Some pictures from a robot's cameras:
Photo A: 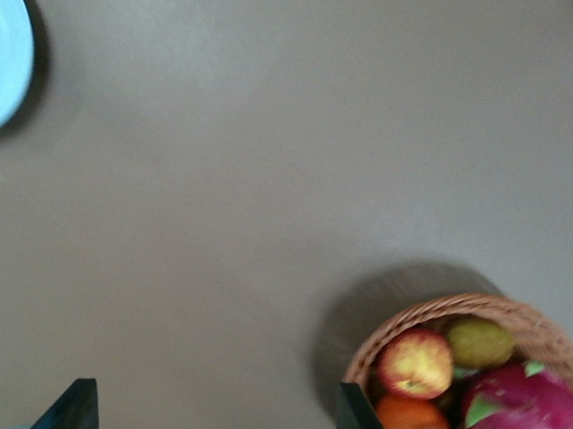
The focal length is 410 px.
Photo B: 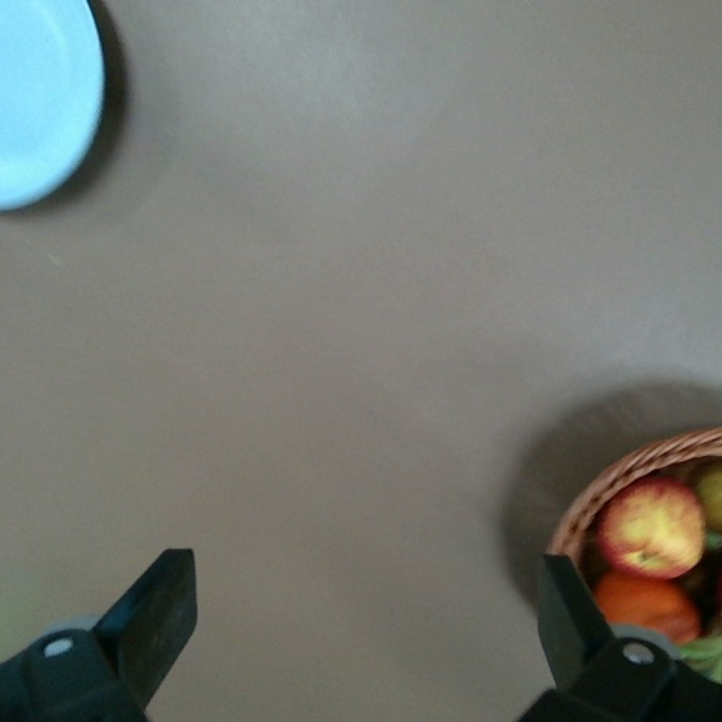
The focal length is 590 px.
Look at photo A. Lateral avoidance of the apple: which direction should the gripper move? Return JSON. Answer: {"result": "left"}
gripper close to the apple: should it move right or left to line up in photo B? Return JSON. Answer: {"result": "right"}
